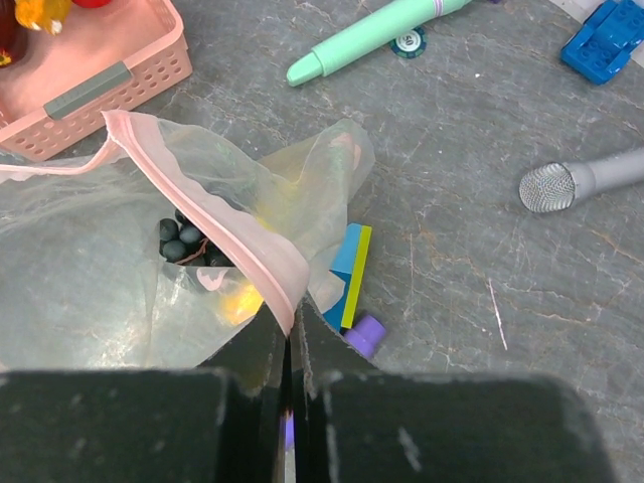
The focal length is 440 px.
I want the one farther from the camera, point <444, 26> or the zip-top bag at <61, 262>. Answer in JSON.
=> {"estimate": "point <444, 26>"}
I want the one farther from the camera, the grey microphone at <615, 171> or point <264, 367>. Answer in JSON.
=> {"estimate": "grey microphone at <615, 171>"}
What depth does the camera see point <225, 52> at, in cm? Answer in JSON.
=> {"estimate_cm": 46.5}
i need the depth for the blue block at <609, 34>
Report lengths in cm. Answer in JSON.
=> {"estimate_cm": 45.8}
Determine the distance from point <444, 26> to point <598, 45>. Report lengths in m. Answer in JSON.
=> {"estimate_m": 0.156}
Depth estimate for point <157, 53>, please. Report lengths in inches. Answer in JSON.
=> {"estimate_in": 14.9}
